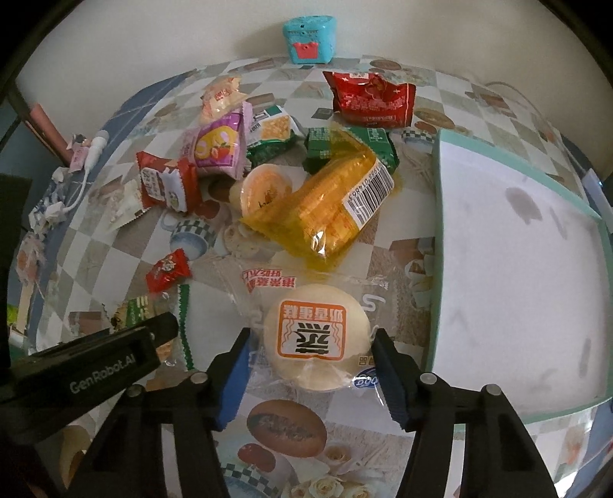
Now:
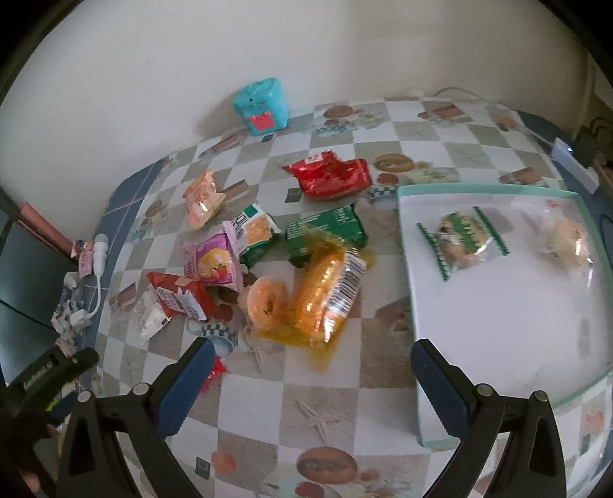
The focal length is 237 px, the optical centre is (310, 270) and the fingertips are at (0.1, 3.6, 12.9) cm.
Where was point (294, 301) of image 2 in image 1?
[302, 193]
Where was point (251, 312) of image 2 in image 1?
[244, 200]
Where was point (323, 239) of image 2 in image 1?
[351, 146]
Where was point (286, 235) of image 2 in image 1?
[308, 136]
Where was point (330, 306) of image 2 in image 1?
[347, 206]
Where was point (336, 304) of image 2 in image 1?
[355, 207]
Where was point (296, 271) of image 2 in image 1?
[308, 176]
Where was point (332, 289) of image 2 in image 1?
[354, 186]
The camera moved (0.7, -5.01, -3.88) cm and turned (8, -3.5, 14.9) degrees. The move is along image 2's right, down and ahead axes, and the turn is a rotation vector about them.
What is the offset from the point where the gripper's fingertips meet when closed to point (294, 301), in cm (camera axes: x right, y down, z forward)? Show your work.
Same point in image 1: (302, 193)
Lens distortion: small
Without the rotation = (302, 193) rotated by (-8, 3.5, -14.9) degrees = (302, 231)
Disparity in y = 231 - 301 = -70 px
Pixels from centre = 231 - 270 = -39 px
Depth = (focal length * move down - pixels from centre * move ahead) / disparity = (237 * (-5.01) - (-39) * (-3.88)) / (-70) = (-1187.37 - 151.32) / (-70) = -1338.69 / (-70) = 19.1 cm
Right of the camera = (x - centre x) * depth / focal length = (294 - 310) * 19.1 / 237 = -1.3 cm
Down from the camera = (y - centre y) * depth / focal length = (301 - 270) * 19.1 / 237 = 2.5 cm
Offset = (right, down, depth) - fingertips = (-1.3, 2.5, 19.1) - (0.1, 3.6, 12.9) = (-1.4, -1.1, 6.2) cm
Is that point where the fingertips would close? no
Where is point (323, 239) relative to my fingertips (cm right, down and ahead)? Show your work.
Same point in image 1: (351, 146)
Lens distortion: too large to triangulate
Depth ~ 21.1 cm
Right of the camera = (x - centre x) * depth / focal length = (323 - 310) * 21.1 / 237 = 1.2 cm
Down from the camera = (y - centre y) * depth / focal length = (239 - 270) * 21.1 / 237 = -2.8 cm
Offset = (right, down, depth) - fingertips = (1.2, -2.8, 21.1) - (0.1, 3.6, 12.9) = (1.1, -6.4, 8.2) cm
Is that point where the fingertips would close? no
